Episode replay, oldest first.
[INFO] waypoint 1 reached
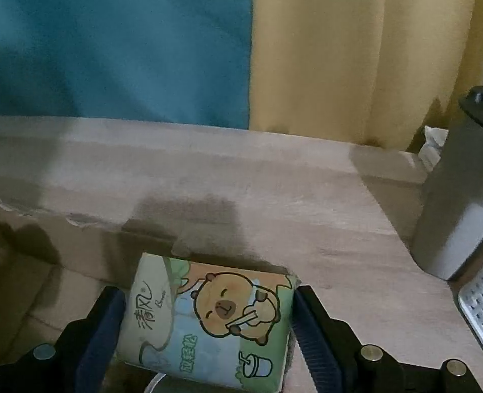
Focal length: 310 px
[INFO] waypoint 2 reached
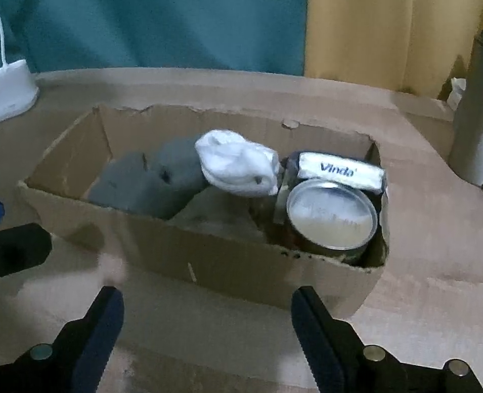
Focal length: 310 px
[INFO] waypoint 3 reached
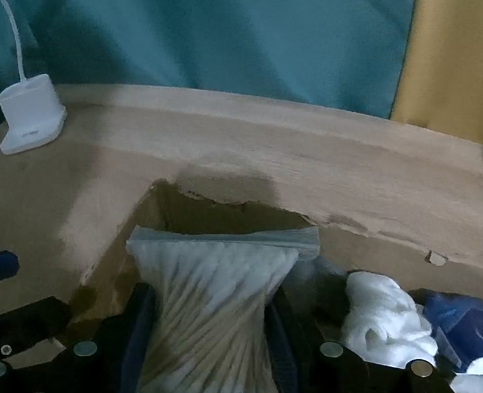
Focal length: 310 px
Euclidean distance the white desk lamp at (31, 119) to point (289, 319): 43.9 cm
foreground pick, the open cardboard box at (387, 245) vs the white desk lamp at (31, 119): the open cardboard box
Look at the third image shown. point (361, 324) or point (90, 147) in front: point (361, 324)
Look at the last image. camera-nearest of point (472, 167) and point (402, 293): point (402, 293)
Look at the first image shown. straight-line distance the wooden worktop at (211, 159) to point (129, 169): 10.1 cm
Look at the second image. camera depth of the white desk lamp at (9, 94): 41.1 cm
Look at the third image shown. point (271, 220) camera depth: 18.3 cm
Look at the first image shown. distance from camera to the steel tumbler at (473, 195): 19.2 cm
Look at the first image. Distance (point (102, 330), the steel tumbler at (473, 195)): 25.3 cm
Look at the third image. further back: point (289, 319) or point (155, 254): point (155, 254)
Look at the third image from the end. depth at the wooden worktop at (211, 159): 37.9 cm
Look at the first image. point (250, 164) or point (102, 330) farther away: point (250, 164)
